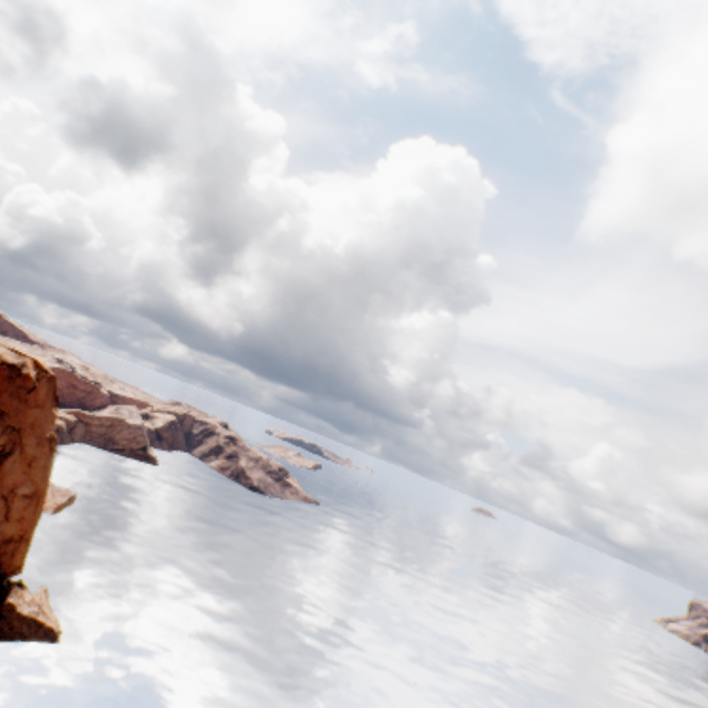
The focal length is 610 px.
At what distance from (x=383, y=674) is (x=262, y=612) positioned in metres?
15.2

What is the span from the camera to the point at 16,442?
52274mm

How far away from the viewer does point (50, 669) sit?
1701 inches

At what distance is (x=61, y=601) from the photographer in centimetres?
5361

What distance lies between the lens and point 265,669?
191ft

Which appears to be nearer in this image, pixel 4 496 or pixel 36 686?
pixel 36 686

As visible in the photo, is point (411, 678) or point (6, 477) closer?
point (6, 477)

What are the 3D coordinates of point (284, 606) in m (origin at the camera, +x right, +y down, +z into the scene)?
(-9.19, 31.94, 77.02)

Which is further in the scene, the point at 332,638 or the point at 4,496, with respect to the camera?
the point at 332,638

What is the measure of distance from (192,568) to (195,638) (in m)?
19.0

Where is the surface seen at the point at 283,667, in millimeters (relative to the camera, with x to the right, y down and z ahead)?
(-7363, 30897, 60236)

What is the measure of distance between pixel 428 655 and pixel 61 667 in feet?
170

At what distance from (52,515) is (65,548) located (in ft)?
32.1

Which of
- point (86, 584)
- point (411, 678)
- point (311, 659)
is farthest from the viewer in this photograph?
point (411, 678)

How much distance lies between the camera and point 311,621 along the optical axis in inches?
2984

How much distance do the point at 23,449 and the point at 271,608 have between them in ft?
121

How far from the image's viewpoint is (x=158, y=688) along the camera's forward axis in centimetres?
4706

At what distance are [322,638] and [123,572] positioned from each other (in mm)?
24375

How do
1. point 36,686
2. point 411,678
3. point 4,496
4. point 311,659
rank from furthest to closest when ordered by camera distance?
point 411,678, point 311,659, point 4,496, point 36,686

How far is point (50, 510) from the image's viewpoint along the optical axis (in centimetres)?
7375

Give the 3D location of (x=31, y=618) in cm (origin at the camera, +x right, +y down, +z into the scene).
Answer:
(-2542, 2068, 4552)

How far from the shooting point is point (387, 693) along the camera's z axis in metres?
64.7

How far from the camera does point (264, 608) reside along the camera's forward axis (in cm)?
7336
